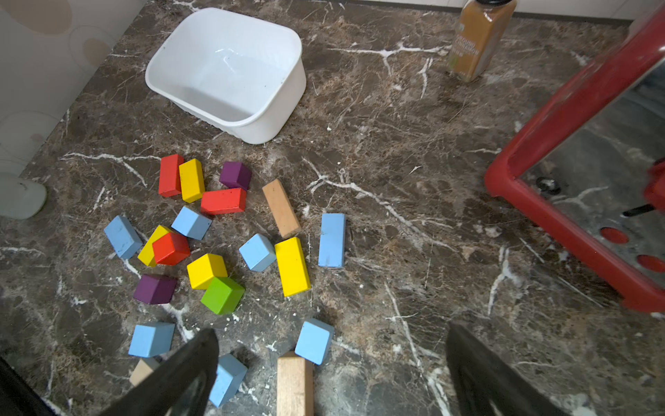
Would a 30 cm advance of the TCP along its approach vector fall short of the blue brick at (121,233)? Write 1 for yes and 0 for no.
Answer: 0
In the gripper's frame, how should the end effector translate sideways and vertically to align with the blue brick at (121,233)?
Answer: Move the gripper 31.4 cm left and 10.0 cm down.
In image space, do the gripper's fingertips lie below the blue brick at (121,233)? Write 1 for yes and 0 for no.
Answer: 1.
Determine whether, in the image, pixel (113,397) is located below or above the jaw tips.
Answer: Pixel (113,397) appears below the jaw tips in the image.
